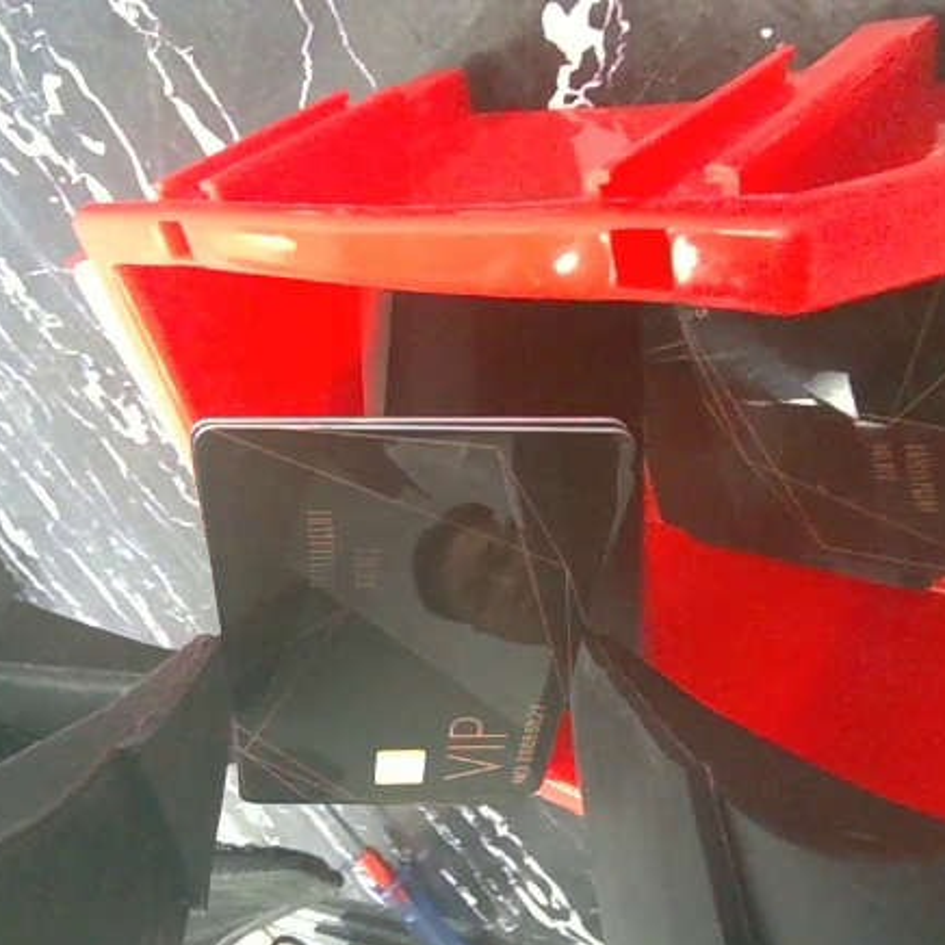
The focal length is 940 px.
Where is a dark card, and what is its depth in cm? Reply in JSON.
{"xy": [408, 532], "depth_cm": 13.1}
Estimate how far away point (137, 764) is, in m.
0.09
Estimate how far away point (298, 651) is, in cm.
14.0
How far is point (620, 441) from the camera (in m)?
0.13
